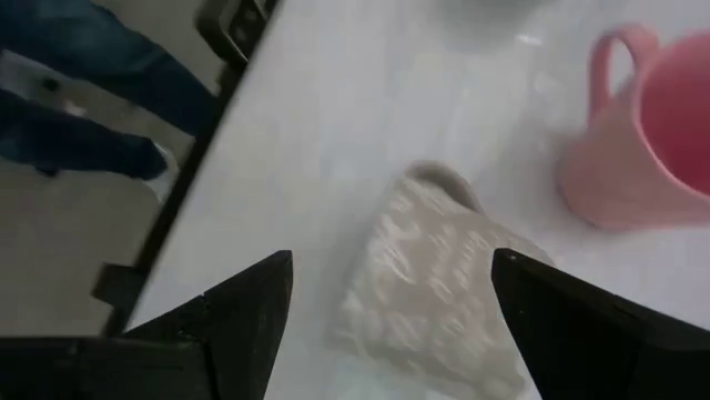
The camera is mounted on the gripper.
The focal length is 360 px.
If I want the jaws centered on the pink mug vertically in the wrist view, how far up or down do I go? Up by 1.3 cm
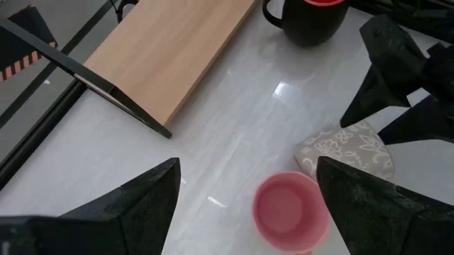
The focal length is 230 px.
If I want the jaws centered on the pink mug vertically in the wrist view, how far up or down do I go? Down by 16.4 cm
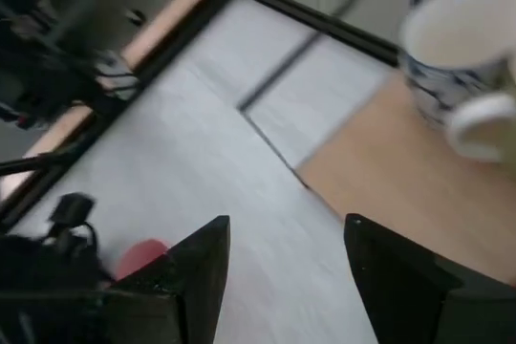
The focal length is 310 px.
If I want the jaws centered on the handle vertically in the wrist view, how far up or down do I go? Up by 2.5 cm
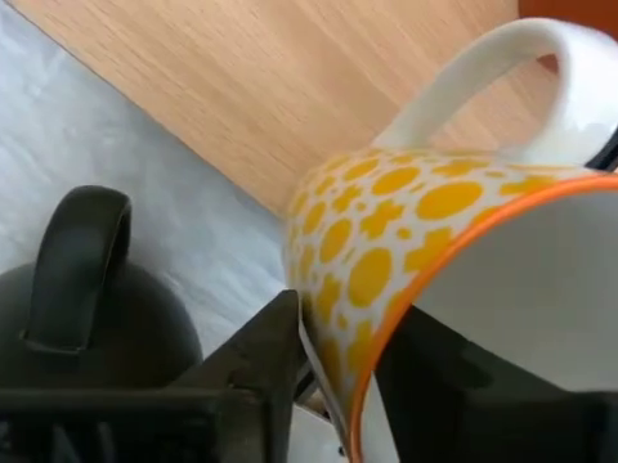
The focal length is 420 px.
If I want the jaws centered on the cream mug vertically in the wrist view, how far up or down do I go? Up by 1.0 cm
